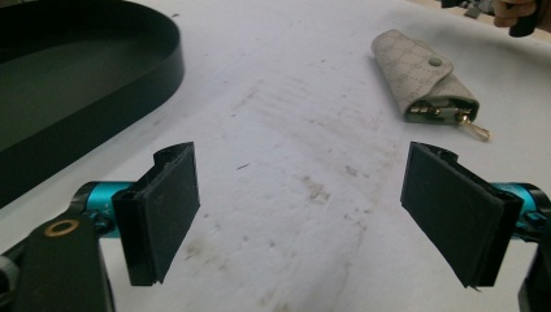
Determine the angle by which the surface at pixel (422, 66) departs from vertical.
81°.
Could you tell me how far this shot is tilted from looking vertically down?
43°.
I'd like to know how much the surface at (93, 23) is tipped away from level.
74°.
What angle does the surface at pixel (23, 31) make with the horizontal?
81°.
